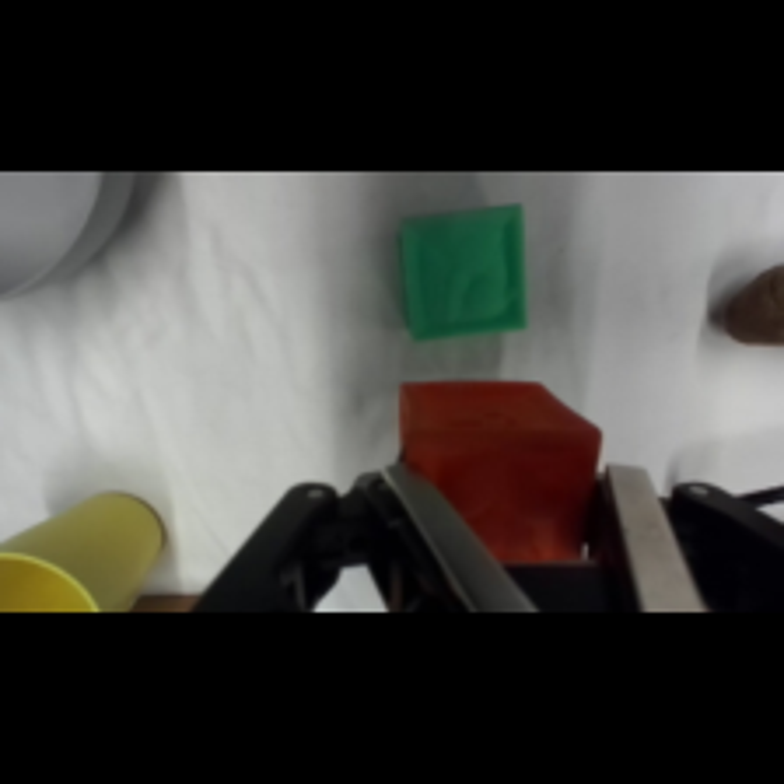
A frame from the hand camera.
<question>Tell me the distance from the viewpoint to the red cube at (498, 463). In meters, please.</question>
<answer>0.114</answer>
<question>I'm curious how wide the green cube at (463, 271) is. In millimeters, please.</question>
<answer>55</answer>
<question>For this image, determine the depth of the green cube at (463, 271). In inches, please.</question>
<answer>7.5</answer>
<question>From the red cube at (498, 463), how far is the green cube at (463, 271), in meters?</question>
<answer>0.106</answer>
